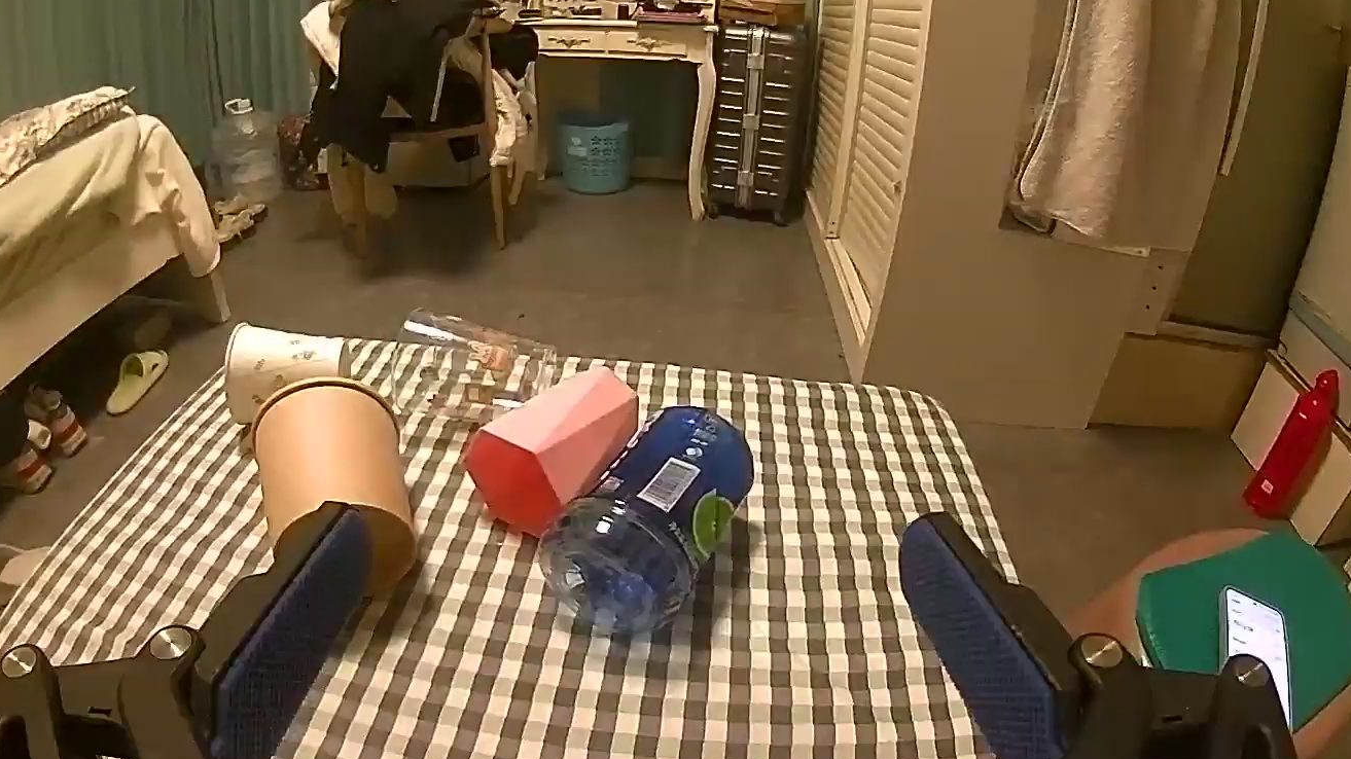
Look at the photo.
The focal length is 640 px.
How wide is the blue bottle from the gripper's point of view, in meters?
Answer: 0.060
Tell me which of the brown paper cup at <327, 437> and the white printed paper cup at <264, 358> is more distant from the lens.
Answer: white printed paper cup
